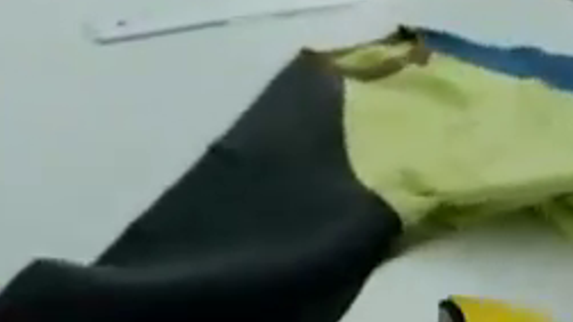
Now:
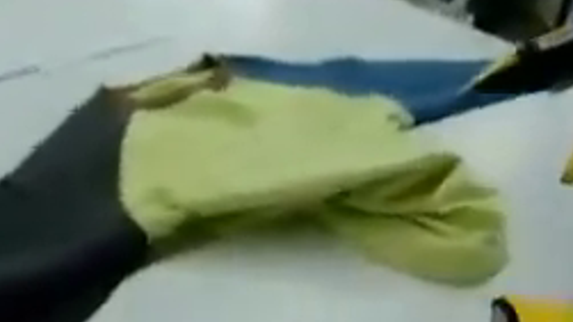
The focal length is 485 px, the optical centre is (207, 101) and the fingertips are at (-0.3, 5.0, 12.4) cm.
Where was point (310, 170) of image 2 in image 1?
[554, 167]
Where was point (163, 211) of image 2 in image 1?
[411, 196]
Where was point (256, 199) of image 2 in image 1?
[503, 193]
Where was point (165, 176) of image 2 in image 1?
[405, 158]
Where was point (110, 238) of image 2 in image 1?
[358, 222]
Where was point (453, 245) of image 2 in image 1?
out of view
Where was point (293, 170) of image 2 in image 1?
[537, 164]
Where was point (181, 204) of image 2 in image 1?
[437, 191]
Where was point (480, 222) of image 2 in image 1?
out of view
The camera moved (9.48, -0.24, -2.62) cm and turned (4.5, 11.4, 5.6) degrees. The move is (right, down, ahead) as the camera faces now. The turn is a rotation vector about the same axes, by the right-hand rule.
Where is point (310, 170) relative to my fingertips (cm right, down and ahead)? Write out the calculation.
In image 1: (554, 167)
Lens distortion: too large to triangulate
Depth ≈ 30.2 cm
Right of the camera ≈ 6.6 cm
Down from the camera ≈ 4.4 cm
Offset = (right, down, depth) - fingertips = (6.6, 4.4, 30.2) - (-0.3, 5.0, 12.4) = (6.9, -0.6, 17.8) cm
Between the fingers? no
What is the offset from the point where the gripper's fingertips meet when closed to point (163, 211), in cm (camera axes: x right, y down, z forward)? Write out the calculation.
In image 1: (411, 196)
Lens distortion: too large to triangulate
Depth ≈ 28.1 cm
Right of the camera = (x - centre x) * depth / focal length = (163 - 207) * 28.1 / 485 = -2.5 cm
Down from the camera = (y - centre y) * depth / focal length = (211 - 101) * 28.1 / 485 = 6.4 cm
Offset = (right, down, depth) - fingertips = (-2.5, 6.4, 28.1) - (-0.3, 5.0, 12.4) = (-2.2, 1.4, 15.7) cm
Between the fingers? no
